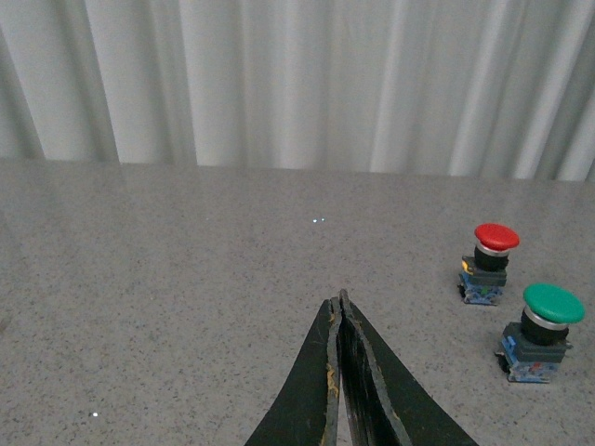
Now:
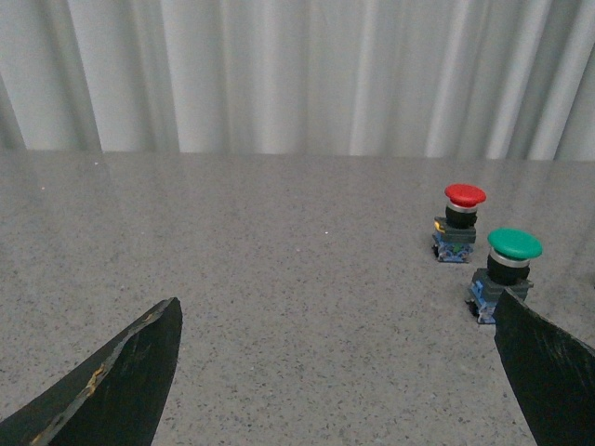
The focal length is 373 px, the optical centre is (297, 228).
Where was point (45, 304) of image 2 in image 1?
[60, 342]
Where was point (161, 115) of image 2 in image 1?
[178, 127]
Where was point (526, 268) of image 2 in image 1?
[565, 330]
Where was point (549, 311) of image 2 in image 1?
[586, 369]
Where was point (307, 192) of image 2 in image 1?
[326, 215]
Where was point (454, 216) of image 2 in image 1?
[483, 258]
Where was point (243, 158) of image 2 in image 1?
[260, 173]
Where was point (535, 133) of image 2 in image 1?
[567, 152]
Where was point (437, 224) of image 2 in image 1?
[465, 264]
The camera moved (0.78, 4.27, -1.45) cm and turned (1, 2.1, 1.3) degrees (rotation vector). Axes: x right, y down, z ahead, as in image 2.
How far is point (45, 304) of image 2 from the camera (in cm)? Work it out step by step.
Match in image 1: (60, 342)
Lens distortion: small
With the camera's turn undone = (60, 342) rotated by (-1, -2.1, -1.3) degrees = (42, 358)
Shift in y = 358 - 304 = 54 px
Pixels from centre = 358 - 228 = 130 px
Depth = (focal length × move down - pixels from centre × move ahead) / shift = (373 × 4.27 - 130 × (-1.45)) / 54 = (1592.71 - (-188.5)) / 54 = 1781.21 / 54 = 33.0 cm
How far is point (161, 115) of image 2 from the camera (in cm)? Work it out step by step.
Match in image 1: (178, 127)
Lens distortion: small
With the camera's turn undone = (178, 127) rotated by (-1, -2.1, -1.3) degrees = (161, 136)
Shift in y = 136 - 115 = 21 px
Pixels from centre = 136 - 228 = -92 px
Depth = (focal length × move down - pixels from centre × move ahead) / shift = (373 × 4.27 - (-92) × (-1.45)) / 21 = (1592.71 - 133.4) / 21 = 1459.31 / 21 = 69.5 cm
